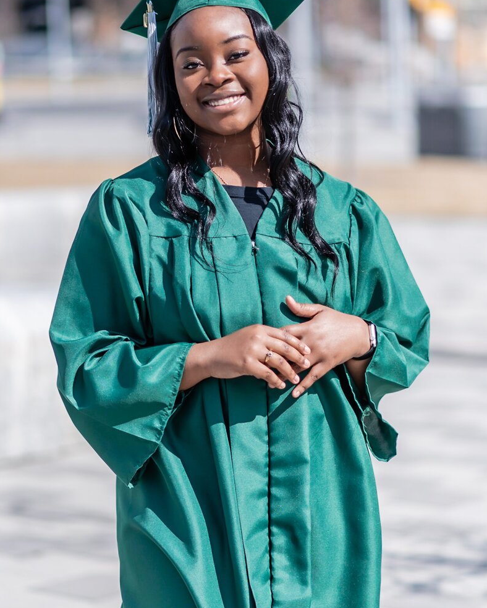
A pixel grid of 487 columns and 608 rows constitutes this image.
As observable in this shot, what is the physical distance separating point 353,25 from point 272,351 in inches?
1866

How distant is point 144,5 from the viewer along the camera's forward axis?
2.82 meters

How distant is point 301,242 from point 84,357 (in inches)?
18.2

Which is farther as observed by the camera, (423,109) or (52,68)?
(52,68)

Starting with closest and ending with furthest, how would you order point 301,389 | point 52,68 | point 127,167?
point 301,389, point 127,167, point 52,68

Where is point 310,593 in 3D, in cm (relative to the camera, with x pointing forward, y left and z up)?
(261, -13, -54)

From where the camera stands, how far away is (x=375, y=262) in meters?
2.72

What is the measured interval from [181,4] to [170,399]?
0.76 meters

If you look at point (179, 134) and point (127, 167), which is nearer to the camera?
point (179, 134)

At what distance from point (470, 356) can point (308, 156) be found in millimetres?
6339

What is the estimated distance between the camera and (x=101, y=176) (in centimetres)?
2386

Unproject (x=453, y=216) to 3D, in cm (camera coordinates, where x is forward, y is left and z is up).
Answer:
(1916, -290, 121)

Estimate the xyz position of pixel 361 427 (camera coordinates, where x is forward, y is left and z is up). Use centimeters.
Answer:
(275, -23, -24)

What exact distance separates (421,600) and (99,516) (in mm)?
1648

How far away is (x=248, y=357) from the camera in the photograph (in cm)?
248

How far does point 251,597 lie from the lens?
101 inches

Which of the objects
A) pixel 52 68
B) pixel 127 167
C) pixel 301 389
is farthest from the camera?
pixel 52 68

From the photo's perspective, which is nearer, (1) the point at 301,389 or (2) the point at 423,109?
(1) the point at 301,389

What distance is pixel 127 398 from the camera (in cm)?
254

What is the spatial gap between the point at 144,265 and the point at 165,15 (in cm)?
55

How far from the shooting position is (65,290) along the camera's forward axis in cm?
264

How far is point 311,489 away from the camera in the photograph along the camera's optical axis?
2637mm

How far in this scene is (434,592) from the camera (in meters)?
4.96
